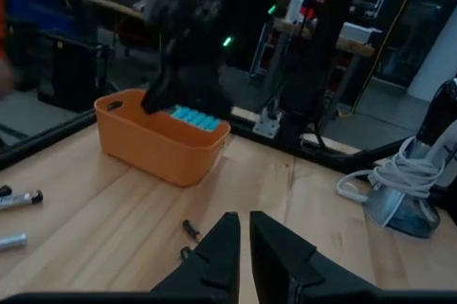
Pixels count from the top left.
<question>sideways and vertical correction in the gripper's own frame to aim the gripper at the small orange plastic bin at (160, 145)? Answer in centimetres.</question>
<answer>8.7 cm to the left, then 6.0 cm down</answer>
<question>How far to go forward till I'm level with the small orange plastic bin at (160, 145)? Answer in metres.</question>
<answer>0.338 m</answer>
